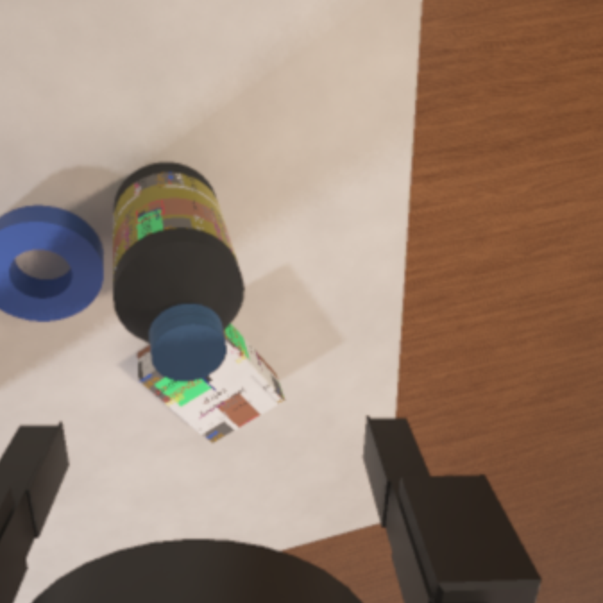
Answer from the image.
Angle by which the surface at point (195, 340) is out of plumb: 90°
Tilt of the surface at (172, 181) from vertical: 0°
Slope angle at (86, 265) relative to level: 0°
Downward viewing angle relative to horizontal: 49°
